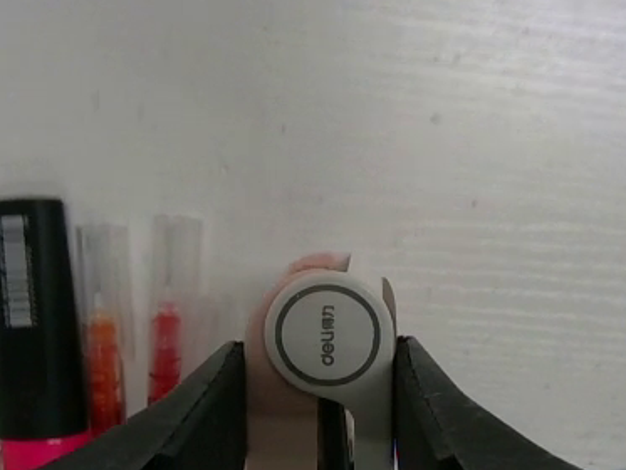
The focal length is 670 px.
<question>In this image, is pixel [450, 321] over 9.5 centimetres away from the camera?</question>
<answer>Yep</answer>
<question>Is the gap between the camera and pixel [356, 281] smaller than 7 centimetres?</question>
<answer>Nope</answer>
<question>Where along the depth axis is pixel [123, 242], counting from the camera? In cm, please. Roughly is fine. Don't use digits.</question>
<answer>Twenty-one centimetres</answer>
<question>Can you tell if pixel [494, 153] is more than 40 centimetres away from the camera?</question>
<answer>Nope</answer>
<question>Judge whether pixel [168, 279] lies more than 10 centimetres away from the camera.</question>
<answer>Yep</answer>
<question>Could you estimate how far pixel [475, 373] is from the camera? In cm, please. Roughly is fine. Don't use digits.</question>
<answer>Twenty centimetres</answer>
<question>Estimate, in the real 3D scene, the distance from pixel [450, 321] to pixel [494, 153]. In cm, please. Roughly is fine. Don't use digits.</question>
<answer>Five centimetres</answer>
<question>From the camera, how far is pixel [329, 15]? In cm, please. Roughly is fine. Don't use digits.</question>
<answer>Twenty centimetres</answer>
